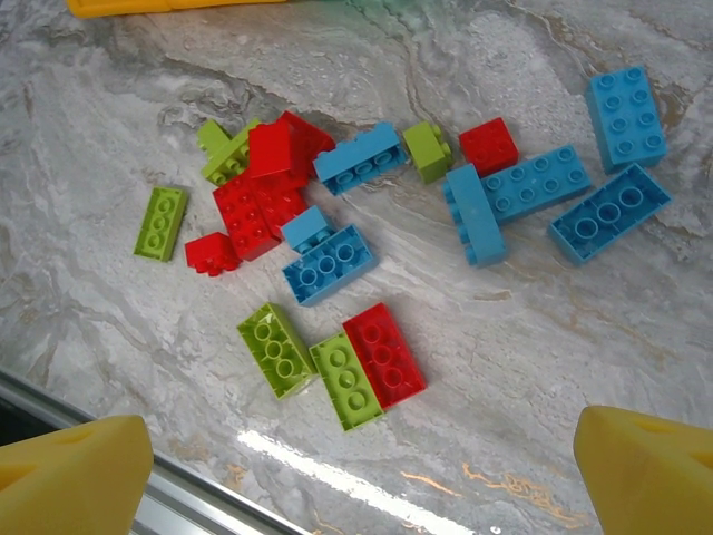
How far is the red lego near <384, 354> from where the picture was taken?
About 29.3 centimeters.

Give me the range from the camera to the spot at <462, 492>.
About 27.9 centimeters.

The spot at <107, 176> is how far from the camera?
About 41.8 centimeters.

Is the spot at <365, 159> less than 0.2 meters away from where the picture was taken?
No.

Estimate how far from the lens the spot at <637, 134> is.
About 27.3 centimeters.

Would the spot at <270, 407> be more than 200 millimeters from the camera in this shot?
Yes.

